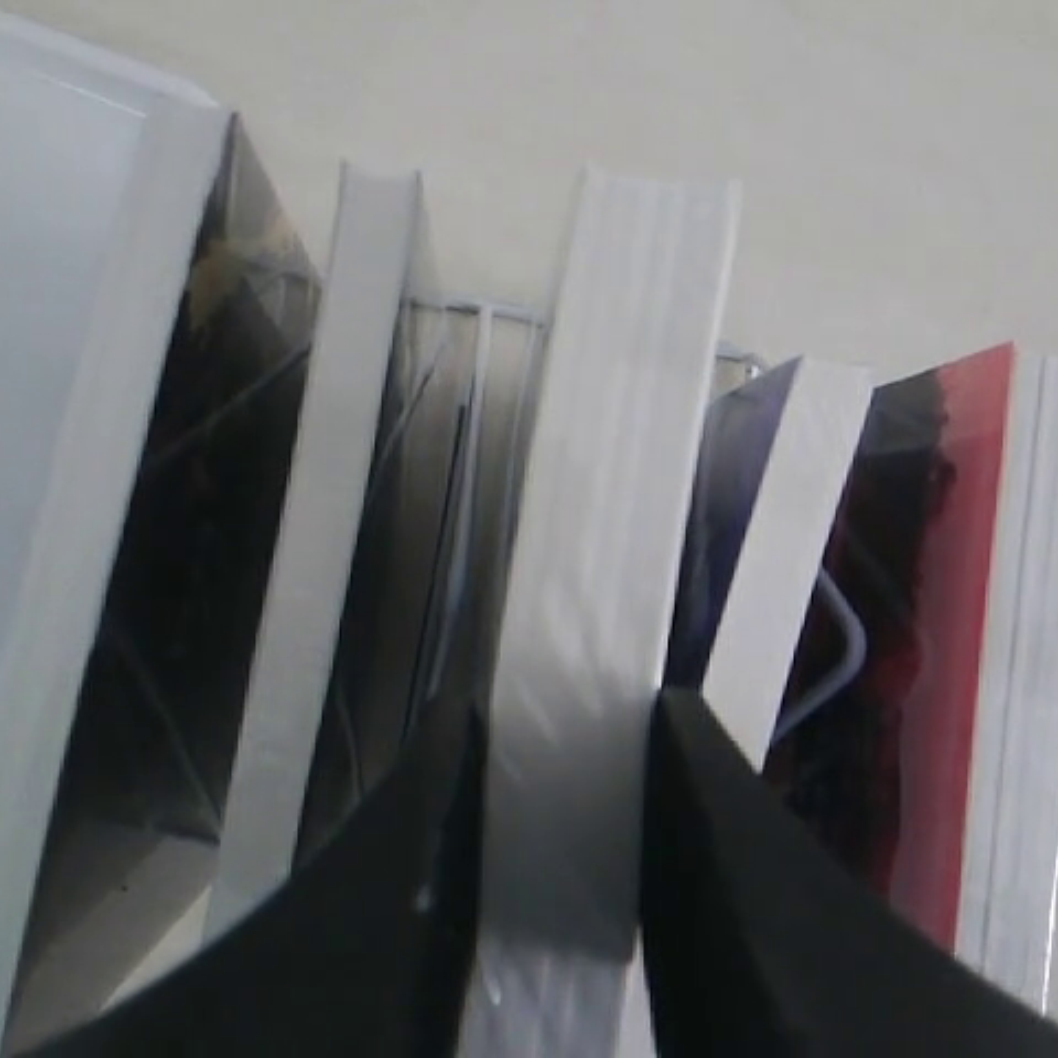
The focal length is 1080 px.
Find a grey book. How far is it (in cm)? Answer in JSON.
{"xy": [607, 505], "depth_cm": 10.5}
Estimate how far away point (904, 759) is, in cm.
18.6
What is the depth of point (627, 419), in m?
0.107
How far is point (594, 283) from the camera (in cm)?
10.9
